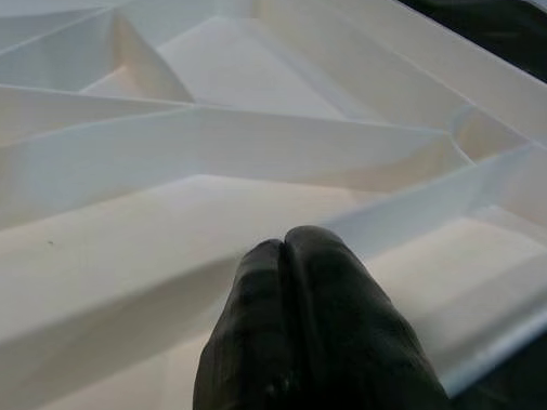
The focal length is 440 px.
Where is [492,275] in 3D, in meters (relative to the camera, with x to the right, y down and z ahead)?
(0.073, 0.024, 0.152)

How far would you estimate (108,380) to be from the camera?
10.9 centimetres

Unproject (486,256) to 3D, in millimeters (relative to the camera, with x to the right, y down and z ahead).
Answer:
(75, 18, 158)

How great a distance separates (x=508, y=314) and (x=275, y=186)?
0.089 m

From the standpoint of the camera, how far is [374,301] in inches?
2.70

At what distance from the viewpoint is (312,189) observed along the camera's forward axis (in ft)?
0.572

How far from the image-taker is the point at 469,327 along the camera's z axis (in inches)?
5.26

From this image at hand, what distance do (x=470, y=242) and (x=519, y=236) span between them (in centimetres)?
2.2

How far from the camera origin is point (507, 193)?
0.576ft

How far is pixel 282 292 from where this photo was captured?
0.071 m

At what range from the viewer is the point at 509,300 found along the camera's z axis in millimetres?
143

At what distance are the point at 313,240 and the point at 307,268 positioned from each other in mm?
13

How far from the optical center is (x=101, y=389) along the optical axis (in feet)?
0.353

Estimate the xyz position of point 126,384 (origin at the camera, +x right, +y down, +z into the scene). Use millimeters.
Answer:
(-37, 45, 109)

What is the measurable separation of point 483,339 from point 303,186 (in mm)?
80

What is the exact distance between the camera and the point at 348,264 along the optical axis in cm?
7.7

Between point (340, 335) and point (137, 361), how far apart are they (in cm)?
7.0
